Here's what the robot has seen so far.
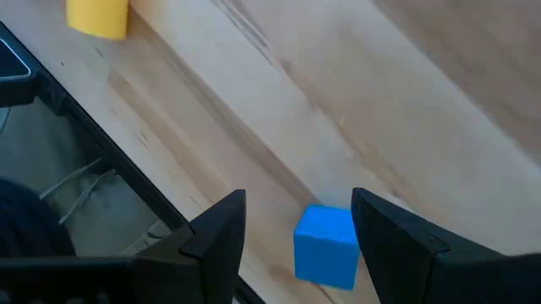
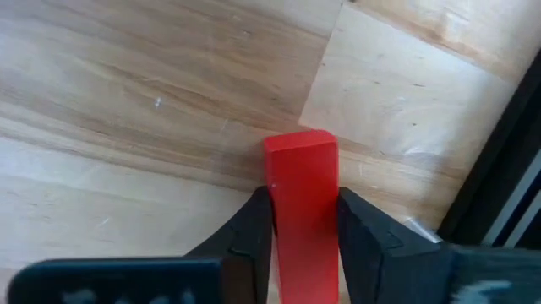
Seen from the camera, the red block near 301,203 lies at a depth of 95mm.
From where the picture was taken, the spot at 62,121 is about 85mm away.
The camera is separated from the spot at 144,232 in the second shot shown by 104mm.
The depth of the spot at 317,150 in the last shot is 91mm.
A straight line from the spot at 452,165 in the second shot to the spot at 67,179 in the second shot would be 155mm long.
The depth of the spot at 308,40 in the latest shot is 93mm.
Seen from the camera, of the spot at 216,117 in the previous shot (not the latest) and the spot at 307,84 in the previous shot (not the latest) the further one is the spot at 216,117 in the previous shot (not the latest).
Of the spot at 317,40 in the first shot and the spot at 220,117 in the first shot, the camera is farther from the spot at 220,117 in the first shot.
